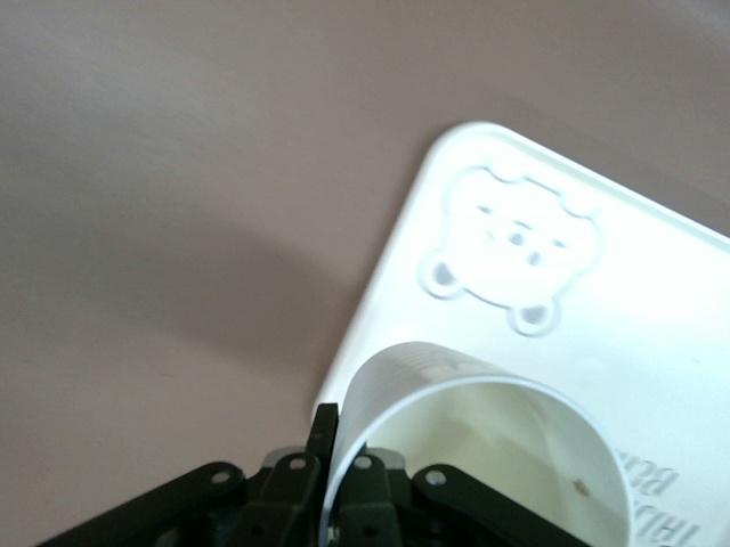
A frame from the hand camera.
Which one is deeper in the image, the point at (710, 177) or the cup at pixel (479, 457)? Answer: the point at (710, 177)
What distance separates the point at (298, 527) from the camera? Answer: 0.097 metres
Determine whether the point at (265, 381) is positioned farther from the camera than the point at (424, 373). Answer: yes
